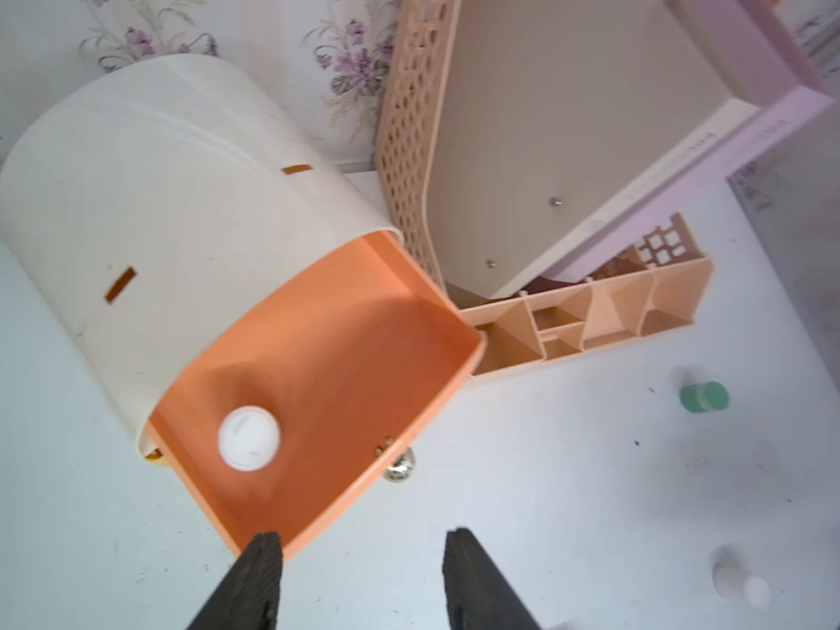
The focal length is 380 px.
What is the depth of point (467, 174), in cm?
37.8
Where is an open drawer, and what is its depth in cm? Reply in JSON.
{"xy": [357, 352], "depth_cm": 26.4}
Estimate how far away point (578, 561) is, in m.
0.41
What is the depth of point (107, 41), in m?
0.35
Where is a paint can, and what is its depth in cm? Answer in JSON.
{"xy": [248, 438], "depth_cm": 20.8}
